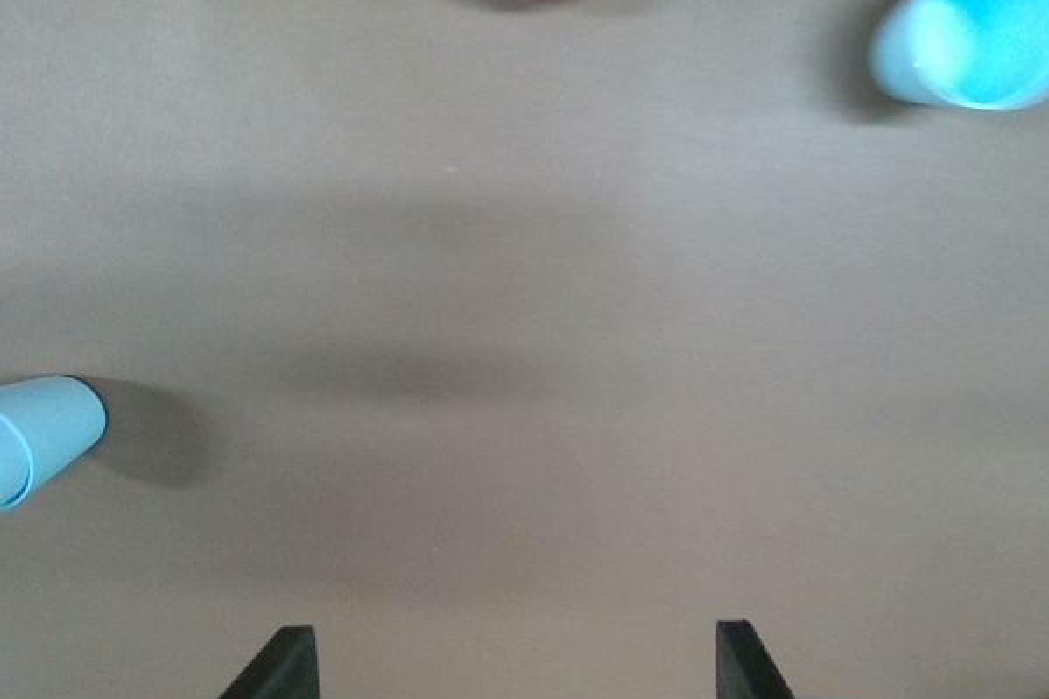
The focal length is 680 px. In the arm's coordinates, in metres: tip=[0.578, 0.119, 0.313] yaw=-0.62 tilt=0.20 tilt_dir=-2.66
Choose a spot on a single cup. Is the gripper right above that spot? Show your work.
Single cup: pixel (49, 435)
Spot straight below the gripper: (584, 340)
Error right in the picture ≈ -0.344 m
Error up in the picture ≈ -0.049 m
Picture right, in the arm's axes = (cos(yaw), sin(yaw)) = (cos(-0.62), sin(-0.62)) = (0.814, -0.581)
Picture up, in the arm's axes = (-sin(yaw), cos(yaw)) = (0.581, 0.814)
Move = error right × picture right + error up × picture up = -0.344 × (0.814, -0.581) + (-0.049) × (0.581, 0.814) = (-0.308, 0.160) m
Target = tip + move = (0.578, 0.119) + (-0.308, 0.160) = (0.270, 0.279) m
Length of the move = √((-0.308)² + 0.160²) = 0.347 m
Lined up (within 0.02 m)? 0.347 ≥ 0.02, so no
